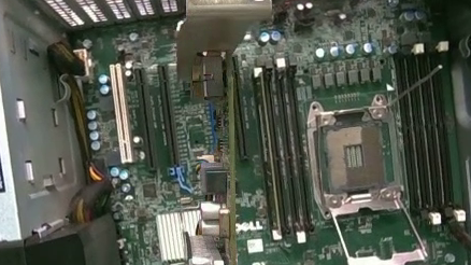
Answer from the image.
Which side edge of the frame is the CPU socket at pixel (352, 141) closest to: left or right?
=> Right.
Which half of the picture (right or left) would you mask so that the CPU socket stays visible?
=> Left.
